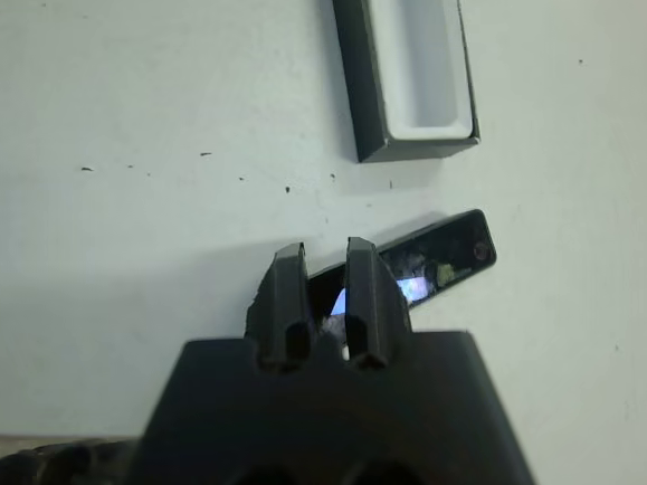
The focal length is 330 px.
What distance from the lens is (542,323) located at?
174 millimetres

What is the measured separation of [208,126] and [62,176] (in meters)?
0.047

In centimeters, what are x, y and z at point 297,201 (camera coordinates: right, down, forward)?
(-1.0, -1.6, 13.1)

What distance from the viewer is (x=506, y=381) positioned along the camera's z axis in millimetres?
161

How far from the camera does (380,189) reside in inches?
5.70

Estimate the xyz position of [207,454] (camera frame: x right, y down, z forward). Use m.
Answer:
(-0.016, 0.029, 0.045)

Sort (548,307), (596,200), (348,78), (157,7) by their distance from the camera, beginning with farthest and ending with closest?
(596,200) > (548,307) > (348,78) > (157,7)

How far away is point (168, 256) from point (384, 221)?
0.086 m

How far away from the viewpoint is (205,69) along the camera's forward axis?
0.404 ft

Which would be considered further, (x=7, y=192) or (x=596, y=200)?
(x=596, y=200)

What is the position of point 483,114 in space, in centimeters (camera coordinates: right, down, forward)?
(8.2, -6.6, 17.1)

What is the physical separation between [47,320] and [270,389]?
88 millimetres

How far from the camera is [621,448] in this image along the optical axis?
0.191 meters

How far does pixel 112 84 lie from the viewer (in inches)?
4.41

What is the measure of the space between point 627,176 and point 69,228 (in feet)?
0.996

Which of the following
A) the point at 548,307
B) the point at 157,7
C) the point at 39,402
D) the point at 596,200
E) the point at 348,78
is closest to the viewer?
the point at 39,402

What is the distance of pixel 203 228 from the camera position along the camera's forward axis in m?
0.118

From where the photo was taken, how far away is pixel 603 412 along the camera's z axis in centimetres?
18.7

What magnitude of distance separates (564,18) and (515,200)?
0.129 meters

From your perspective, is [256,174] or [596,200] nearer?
[256,174]

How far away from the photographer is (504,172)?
0.569 feet

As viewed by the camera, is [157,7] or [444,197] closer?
[157,7]

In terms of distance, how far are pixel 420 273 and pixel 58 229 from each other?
12.7 centimetres
